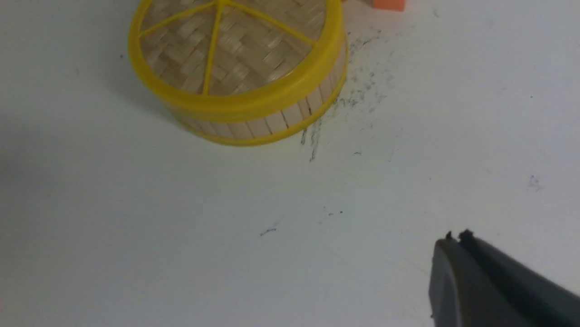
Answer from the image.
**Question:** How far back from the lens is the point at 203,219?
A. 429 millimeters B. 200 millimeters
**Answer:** A.

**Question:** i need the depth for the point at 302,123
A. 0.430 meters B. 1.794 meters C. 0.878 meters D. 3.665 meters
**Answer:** A.

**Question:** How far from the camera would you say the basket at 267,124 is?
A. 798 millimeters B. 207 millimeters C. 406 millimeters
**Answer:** C.

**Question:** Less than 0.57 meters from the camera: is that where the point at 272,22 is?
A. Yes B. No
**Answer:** A.

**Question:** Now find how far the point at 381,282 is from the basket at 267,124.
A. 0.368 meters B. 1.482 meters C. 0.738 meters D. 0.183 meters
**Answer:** D.

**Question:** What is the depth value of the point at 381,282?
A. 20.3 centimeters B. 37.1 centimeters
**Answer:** B.

